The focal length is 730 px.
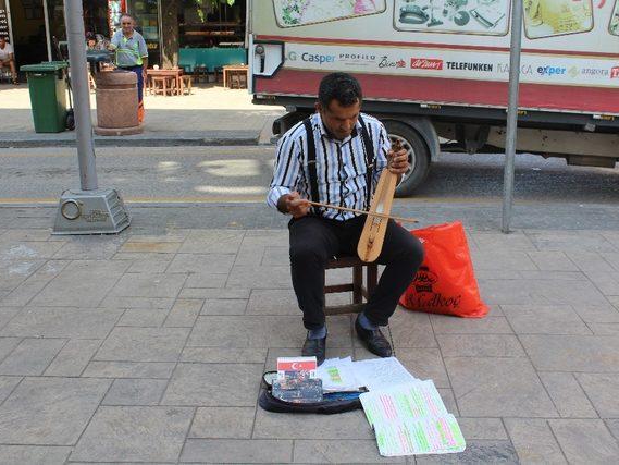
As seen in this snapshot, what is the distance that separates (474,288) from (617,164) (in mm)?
6068

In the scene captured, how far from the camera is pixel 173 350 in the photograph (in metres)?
3.72

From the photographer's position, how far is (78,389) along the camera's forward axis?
333cm

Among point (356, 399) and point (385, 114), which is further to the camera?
point (385, 114)

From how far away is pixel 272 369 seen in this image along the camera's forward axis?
3523 mm

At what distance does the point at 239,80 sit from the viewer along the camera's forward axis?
17299 millimetres

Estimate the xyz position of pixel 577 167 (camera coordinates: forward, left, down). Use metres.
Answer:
(9.09, -3.34, -0.82)

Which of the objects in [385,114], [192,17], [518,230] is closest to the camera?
[518,230]

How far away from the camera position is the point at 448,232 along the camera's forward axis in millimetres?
3985

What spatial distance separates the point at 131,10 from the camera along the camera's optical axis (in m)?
18.0

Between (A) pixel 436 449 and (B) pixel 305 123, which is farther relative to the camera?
(B) pixel 305 123

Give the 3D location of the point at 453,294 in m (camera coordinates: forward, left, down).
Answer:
(4.06, -0.80, 0.34)

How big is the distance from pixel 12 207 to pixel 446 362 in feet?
15.1

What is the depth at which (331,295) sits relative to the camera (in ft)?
14.7

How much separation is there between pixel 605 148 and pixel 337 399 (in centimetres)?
513

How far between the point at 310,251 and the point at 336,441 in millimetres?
936

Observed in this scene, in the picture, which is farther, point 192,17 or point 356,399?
point 192,17

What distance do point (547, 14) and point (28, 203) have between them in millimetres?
5094

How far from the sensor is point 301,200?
3460mm

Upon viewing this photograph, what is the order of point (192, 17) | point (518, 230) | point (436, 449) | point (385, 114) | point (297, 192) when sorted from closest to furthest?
point (436, 449), point (297, 192), point (518, 230), point (385, 114), point (192, 17)

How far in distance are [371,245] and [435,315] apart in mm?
835

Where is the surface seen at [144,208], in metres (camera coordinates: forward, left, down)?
(6.59, 1.48, -0.21)

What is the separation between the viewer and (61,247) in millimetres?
5386
